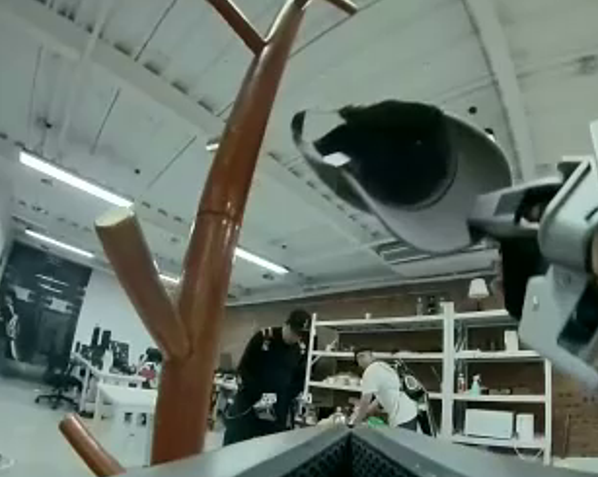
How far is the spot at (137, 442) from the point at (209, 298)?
3.70 m
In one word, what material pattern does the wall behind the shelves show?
Brick
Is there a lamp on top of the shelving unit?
Yes, there is.
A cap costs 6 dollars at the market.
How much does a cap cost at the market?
6 dollars
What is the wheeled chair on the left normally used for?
It is used for sitting on, usually at a desk.
